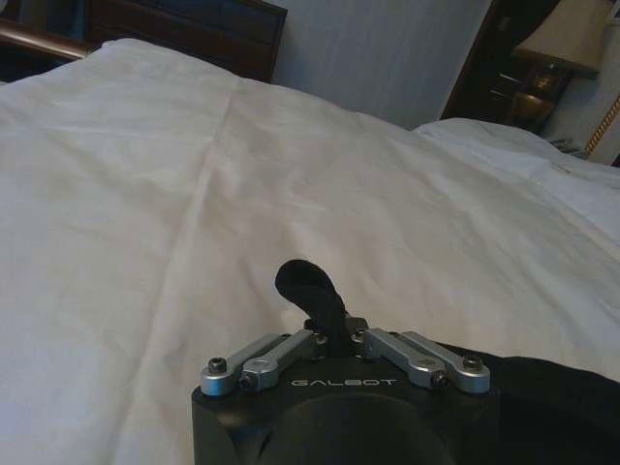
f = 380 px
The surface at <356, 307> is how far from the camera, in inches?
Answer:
The depth is 11.4 inches.
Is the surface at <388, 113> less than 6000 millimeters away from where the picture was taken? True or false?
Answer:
True.
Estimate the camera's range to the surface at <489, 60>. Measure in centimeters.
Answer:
It's roughly 302.9 centimeters from the lens.
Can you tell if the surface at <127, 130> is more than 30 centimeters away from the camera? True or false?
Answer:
True.
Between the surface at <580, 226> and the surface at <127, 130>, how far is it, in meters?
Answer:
Close to 0.782 meters.
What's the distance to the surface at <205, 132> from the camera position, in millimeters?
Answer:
That's 512 millimeters.
